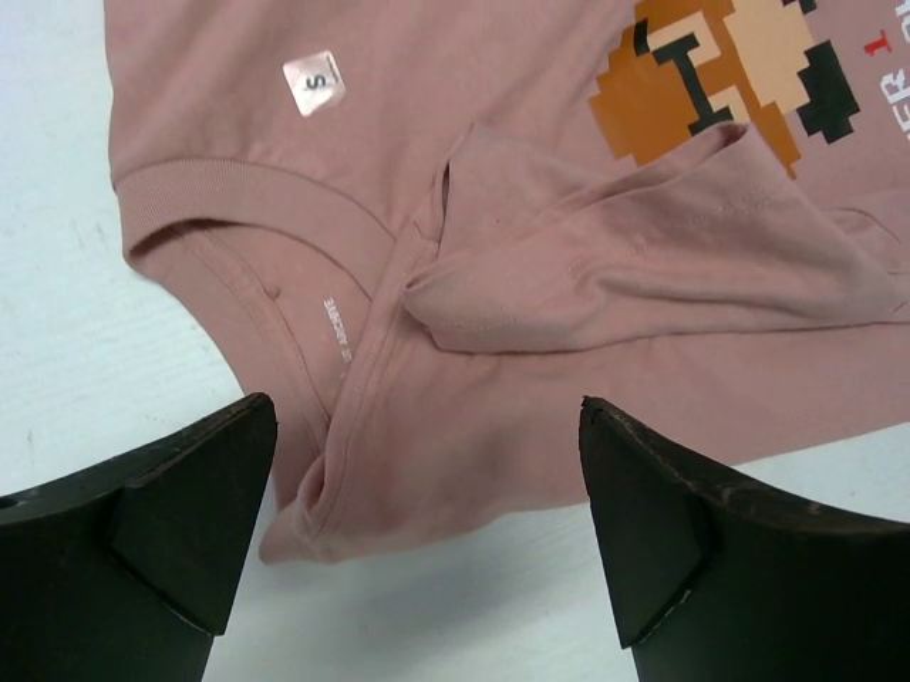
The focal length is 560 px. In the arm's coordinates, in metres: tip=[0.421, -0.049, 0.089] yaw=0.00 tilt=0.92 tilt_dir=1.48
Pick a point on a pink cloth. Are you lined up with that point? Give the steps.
Pink cloth: at (462, 249)
Spot straight below the gripper: (410, 396)
Error right in the picture ≈ 0.020 m
Error up in the picture ≈ 0.056 m
Picture right, in the arm's axes = (cos(yaw), sin(yaw)) = (cos(0.00), sin(0.00)) = (1.000, 0.000)
Picture up, in the arm's axes = (-sin(yaw), cos(yaw)) = (0.000, 1.000)
Move = error right * picture right + error up * picture up = 0.020 * (1.000, 0.000) + 0.056 * (0.000, 1.000) = (0.020, 0.056) m
Target = tip + move = (0.421, -0.049) + (0.020, 0.056) = (0.441, 0.007) m
Distance to move = sqrt(0.020^2 + 0.056^2) = 0.059 m
Lined up (within 0.02 m)? 0.059 >= 0.02, so no
